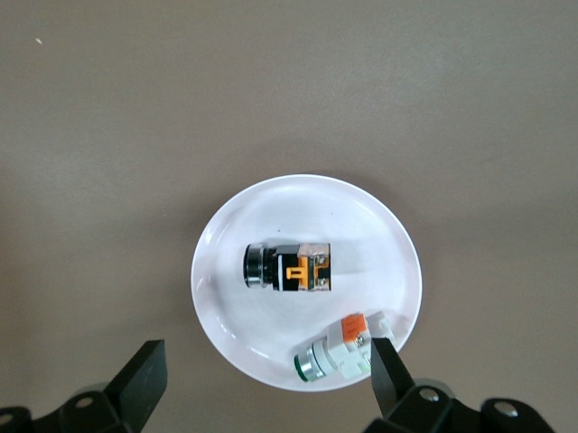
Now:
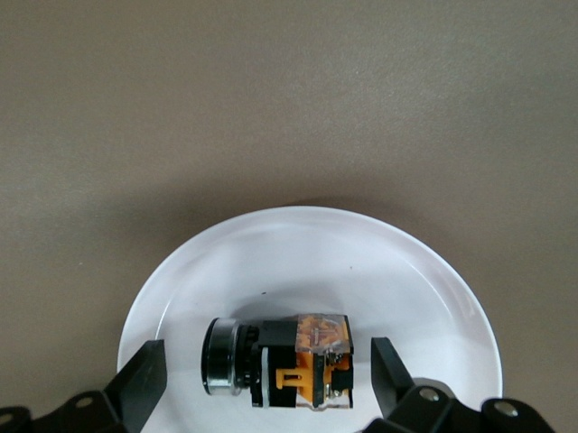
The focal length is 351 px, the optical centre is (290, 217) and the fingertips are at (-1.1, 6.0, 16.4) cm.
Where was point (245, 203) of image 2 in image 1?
[266, 174]
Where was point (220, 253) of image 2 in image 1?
[252, 206]
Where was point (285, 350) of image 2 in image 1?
[291, 256]
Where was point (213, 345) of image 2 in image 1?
[249, 257]
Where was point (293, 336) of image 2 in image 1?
[297, 249]
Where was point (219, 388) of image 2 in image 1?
[253, 282]
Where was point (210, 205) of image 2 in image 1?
[245, 176]
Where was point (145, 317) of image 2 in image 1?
[208, 245]
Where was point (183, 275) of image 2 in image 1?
[230, 219]
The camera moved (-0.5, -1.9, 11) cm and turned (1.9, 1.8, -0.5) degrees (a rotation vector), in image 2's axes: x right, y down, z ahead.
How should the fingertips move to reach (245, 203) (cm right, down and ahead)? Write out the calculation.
In image 1: (266, 174)
Lens distortion: small, but there's too little parallax to triangulate reliably
Depth ≈ 17.4 cm
Right of the camera = (x - centre x) * depth / focal length = (245 - 290) * 17.4 / 351 = -2.2 cm
Down from the camera = (y - centre y) * depth / focal length = (203 - 217) * 17.4 / 351 = -0.7 cm
From the fingertips = (right, down, depth) - fingertips = (-2.2, -0.7, 17.4) - (-1.1, 6.0, 16.4) = (-1.1, -6.7, 1.0) cm
Is that point where the fingertips would close? no
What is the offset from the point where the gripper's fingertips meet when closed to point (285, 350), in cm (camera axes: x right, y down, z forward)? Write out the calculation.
In image 1: (291, 256)
Lens distortion: small
Without the rotation = (291, 256) rotated by (-1.9, -1.8, 0.5) degrees = (280, 268)
Disparity in y = 268 - 350 = -82 px
Pixels from centre = 268 - 217 = 51 px
Depth = (focal length * move down - pixels from centre * move ahead) / disparity = (351 * (-1.9) - 51 * 11) / (-82) = (-666.9 - 561) / (-82) = -1227.9 / (-82) = 15.0 cm
Right of the camera = (x - centre x) * depth / focal length = (285 - 290) * 15.0 / 351 = -0.2 cm
Down from the camera = (y - centre y) * depth / focal length = (350 - 217) * 15.0 / 351 = 5.7 cm
From the fingertips = (right, down, depth) - fingertips = (-0.2, 5.7, 15.0) - (-1.1, 6.0, 16.4) = (0.9, -0.3, -1.4) cm
Is that point where the fingertips would close? yes
